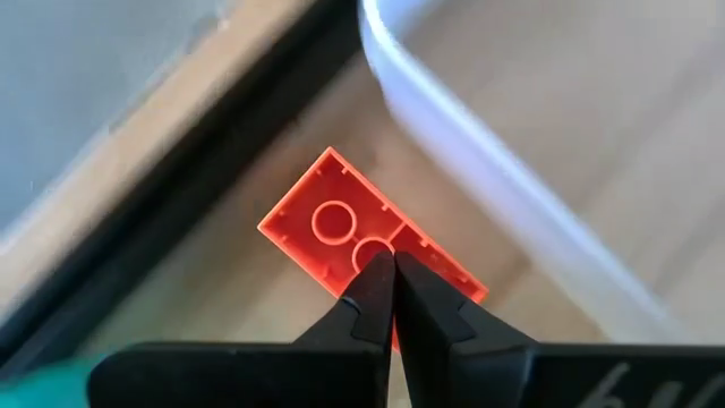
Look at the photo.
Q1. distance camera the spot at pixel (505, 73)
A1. about 4.3 inches

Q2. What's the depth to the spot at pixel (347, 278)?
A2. about 4.3 inches

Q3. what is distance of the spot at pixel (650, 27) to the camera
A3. about 4.3 inches

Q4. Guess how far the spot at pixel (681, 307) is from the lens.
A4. about 4.6 inches

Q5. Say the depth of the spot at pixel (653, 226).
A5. about 4.5 inches

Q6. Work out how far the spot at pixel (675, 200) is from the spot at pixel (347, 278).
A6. about 4.2 inches

